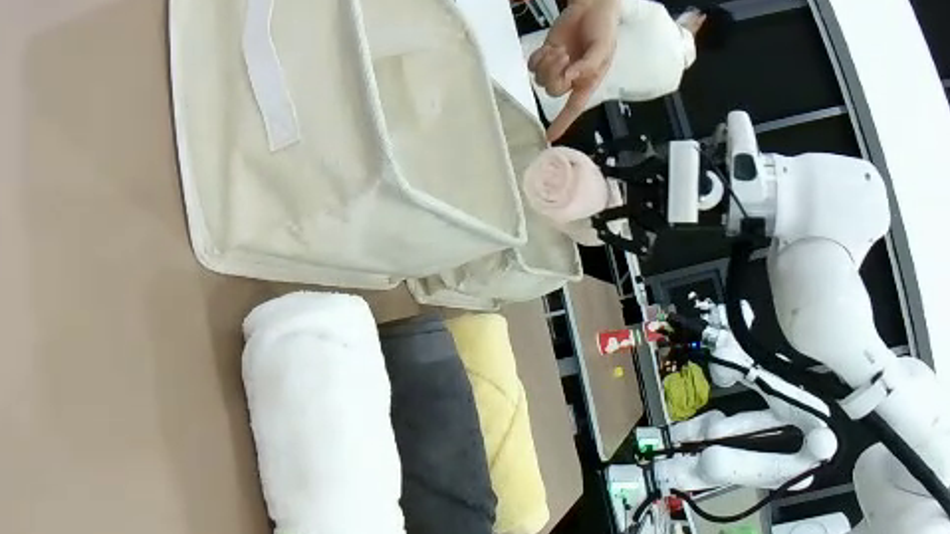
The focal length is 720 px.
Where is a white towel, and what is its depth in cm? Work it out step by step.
Pixel: (314, 370)
Opposite edges: (263, 484), (398, 460)
Apparent span = √((398 − 263)² + (484 − 460)²) = 137 px
Physical span ≈ 8.1 cm
Distance = focal length × physical span ÷ apparent span = 720 × 8.1 ÷ 137 = 42.6 cm
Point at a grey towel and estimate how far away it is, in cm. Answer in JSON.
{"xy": [447, 495], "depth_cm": 53.8}
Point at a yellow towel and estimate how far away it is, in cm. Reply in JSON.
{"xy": [480, 336], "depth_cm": 70.2}
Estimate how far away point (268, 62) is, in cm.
37.6
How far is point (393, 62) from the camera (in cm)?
62.2
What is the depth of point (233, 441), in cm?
39.5
